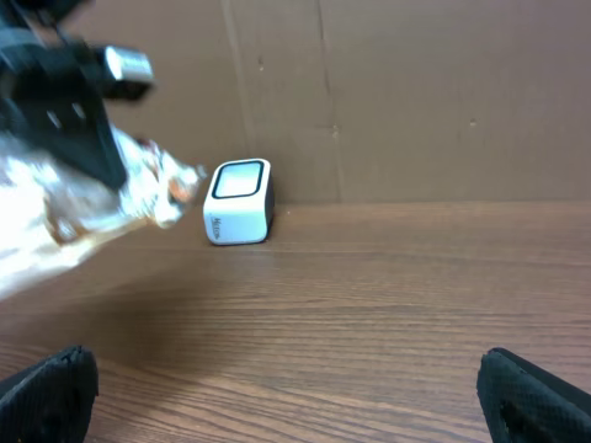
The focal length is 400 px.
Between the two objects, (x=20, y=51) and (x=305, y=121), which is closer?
(x=20, y=51)

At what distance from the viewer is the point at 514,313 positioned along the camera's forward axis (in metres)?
0.367

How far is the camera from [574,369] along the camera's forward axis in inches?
11.88

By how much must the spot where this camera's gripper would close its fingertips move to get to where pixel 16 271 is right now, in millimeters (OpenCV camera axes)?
(-161, -5, 134)

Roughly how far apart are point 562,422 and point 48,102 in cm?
31.6

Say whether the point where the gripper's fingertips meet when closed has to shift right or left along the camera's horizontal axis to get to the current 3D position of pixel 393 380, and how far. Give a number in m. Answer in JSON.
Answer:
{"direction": "right", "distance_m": 0.079}

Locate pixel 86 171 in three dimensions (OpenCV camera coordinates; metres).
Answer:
(-0.145, -0.035, 0.274)

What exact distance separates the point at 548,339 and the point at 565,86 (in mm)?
330

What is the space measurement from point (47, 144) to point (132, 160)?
56mm

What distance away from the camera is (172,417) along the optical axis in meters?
0.313

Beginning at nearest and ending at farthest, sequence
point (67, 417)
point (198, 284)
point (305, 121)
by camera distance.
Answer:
point (67, 417)
point (198, 284)
point (305, 121)

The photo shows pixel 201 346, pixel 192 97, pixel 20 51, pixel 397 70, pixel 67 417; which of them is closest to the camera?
pixel 67 417

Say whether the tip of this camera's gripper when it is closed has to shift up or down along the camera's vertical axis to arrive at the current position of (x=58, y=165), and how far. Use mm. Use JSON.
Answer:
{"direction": "up", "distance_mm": 72}

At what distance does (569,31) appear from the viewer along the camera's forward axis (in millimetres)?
466

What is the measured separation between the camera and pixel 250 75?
0.611 m

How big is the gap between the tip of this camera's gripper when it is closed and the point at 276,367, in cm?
26.9

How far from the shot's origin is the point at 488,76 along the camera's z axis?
0.513m

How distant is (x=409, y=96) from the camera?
0.552 meters

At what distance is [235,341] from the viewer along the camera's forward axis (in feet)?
1.260

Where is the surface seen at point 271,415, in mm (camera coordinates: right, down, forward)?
(-18, 148, 303)

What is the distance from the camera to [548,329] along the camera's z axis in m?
0.342

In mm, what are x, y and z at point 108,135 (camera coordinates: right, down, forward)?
(-139, -64, 294)

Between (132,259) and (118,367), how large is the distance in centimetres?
22.9

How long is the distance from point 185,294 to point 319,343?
187 millimetres

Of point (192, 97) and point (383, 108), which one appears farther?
point (192, 97)

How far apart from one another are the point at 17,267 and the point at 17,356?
0.815 ft

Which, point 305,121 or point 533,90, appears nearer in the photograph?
point 533,90
